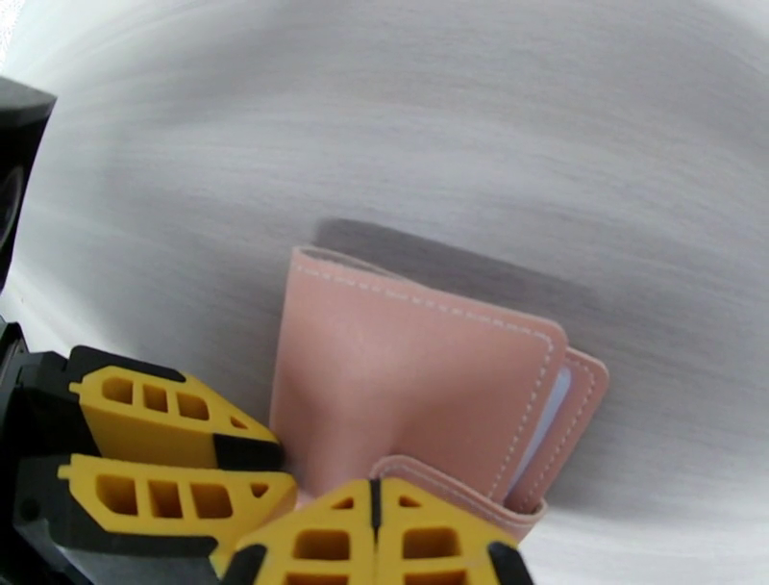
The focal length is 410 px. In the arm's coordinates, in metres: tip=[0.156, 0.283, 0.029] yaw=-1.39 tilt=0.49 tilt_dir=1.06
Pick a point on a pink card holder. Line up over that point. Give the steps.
Pink card holder: pixel (455, 394)
Going straight down, the gripper lands at: (420, 456)
Offset right in the picture ~ 0.012 m
Offset up in the picture ~ 0.028 m
Picture right, in the arm's axes = (cos(yaw), sin(yaw)) = (cos(-1.39), sin(-1.39)) = (0.180, -0.984)
Picture up, in the arm's axes = (-sin(yaw), cos(yaw)) = (0.984, 0.180)
Move = offset right * picture right + offset up * picture up = 0.012 * (0.180, -0.984) + 0.028 * (0.984, 0.180) = (0.030, -0.007) m
Target = tip + move = (0.156, 0.283) + (0.030, -0.007) = (0.186, 0.276) m
Length of the move = sqrt(0.030**2 + (-0.007)**2) = 0.031 m
Lined up before moving (within 0.02 m)? 0.031 >= 0.02, so no
